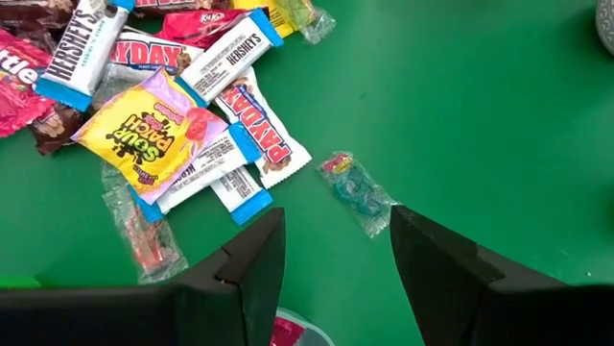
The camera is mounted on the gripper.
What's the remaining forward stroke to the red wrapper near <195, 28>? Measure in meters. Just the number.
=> 0.171
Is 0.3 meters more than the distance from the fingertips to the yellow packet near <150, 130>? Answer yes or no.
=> Yes.
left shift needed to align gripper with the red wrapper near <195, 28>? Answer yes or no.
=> Yes.
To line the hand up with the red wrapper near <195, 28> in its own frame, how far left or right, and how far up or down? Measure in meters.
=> left by 0.098, then up by 0.075
